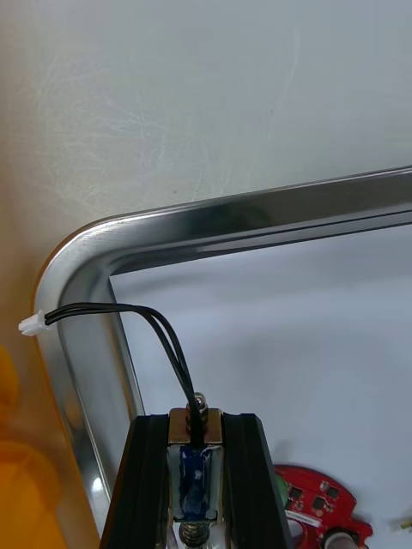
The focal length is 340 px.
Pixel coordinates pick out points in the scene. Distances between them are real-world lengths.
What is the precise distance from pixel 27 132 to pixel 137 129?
4.4cm

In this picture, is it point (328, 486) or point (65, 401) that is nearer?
point (65, 401)

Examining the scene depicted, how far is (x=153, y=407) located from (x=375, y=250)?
122 mm

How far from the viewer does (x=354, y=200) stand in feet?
0.354

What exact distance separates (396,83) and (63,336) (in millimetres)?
158

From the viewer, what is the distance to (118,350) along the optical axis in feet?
0.485

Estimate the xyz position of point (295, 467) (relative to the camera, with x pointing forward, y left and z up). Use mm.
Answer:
(167, -49, -101)

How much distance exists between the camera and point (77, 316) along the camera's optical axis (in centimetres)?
12.8

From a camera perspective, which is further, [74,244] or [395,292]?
[395,292]

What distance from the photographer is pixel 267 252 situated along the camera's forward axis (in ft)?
0.465

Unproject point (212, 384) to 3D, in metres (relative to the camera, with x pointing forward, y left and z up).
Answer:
(0.157, -0.007, -0.055)

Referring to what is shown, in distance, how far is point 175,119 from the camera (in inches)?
5.19

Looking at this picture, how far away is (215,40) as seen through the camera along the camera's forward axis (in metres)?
0.125

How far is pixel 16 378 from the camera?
0.157 metres

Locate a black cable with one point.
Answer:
[159, 330]

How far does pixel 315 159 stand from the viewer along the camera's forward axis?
13.5 cm

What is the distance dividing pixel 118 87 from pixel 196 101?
0.031m
